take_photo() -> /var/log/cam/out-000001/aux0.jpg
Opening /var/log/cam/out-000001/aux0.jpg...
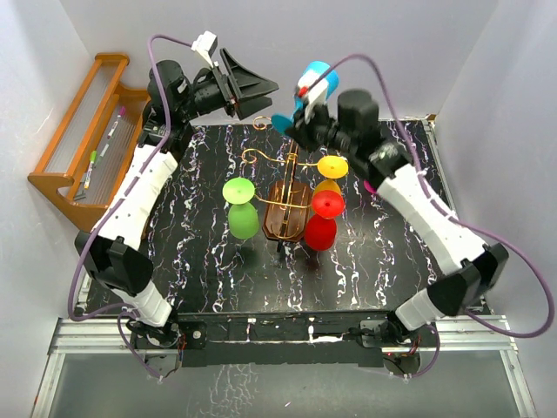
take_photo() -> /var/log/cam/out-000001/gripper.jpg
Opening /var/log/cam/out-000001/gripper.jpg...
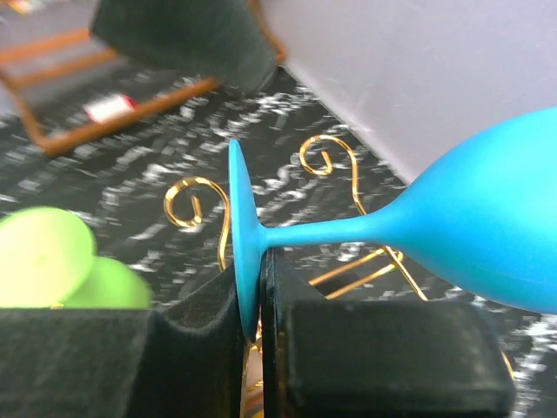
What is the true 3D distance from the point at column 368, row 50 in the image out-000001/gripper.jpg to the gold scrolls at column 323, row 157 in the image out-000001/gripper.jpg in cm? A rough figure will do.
about 19 cm
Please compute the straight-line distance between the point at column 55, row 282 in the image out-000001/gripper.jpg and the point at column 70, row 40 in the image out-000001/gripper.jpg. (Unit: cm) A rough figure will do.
about 43 cm
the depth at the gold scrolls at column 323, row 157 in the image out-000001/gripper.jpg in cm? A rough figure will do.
about 62 cm
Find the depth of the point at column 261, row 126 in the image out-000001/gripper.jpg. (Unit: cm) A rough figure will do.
about 65 cm
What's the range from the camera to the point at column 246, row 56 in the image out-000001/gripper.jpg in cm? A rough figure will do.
about 12 cm
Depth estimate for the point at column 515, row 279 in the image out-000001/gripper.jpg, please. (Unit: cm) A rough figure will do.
about 11 cm
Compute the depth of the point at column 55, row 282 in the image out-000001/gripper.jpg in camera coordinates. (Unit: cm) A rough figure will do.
about 23 cm
